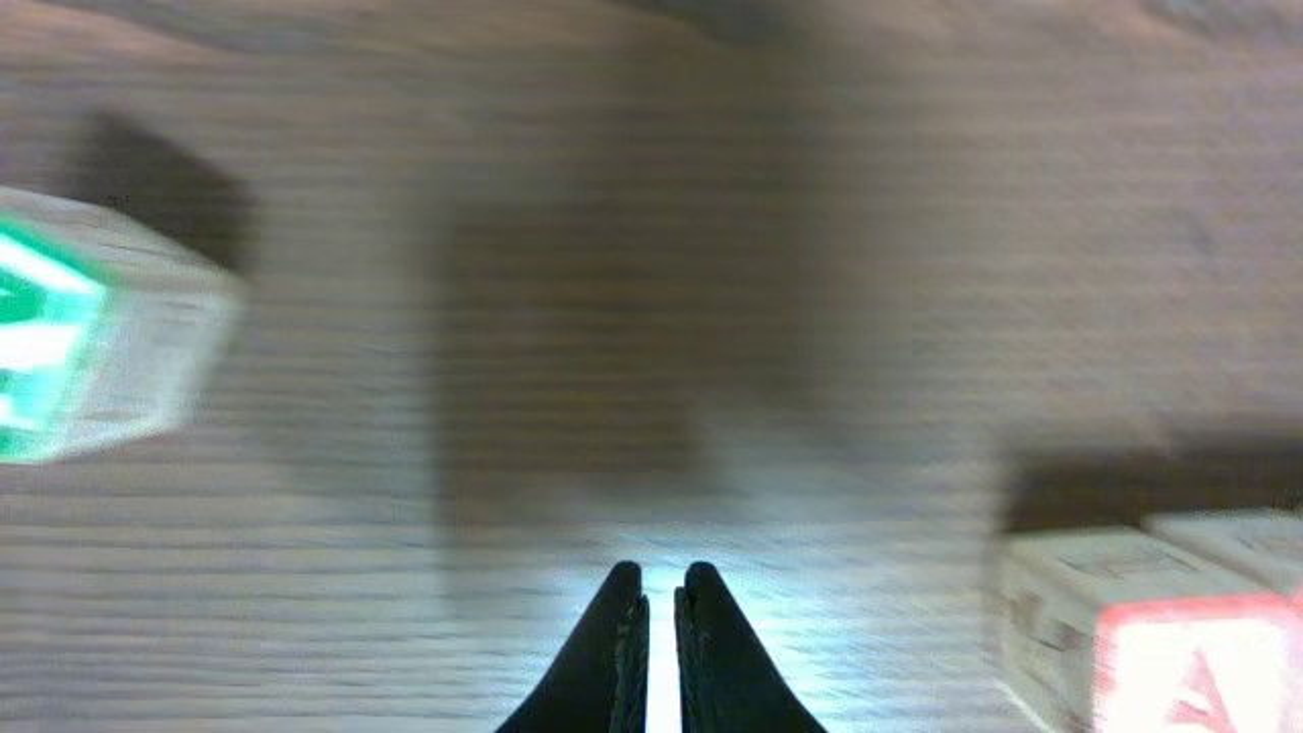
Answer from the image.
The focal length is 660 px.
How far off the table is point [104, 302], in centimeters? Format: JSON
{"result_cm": 2.9}
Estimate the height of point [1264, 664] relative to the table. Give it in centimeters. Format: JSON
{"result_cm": 3.0}
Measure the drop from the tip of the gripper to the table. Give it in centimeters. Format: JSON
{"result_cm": 2.7}
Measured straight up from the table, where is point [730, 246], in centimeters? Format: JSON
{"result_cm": 0.0}
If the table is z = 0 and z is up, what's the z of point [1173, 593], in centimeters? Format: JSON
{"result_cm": 2.7}
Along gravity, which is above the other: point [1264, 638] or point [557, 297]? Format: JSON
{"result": "point [1264, 638]"}
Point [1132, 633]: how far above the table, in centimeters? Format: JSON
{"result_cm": 3.0}
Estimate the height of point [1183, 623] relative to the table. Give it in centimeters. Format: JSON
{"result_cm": 3.0}
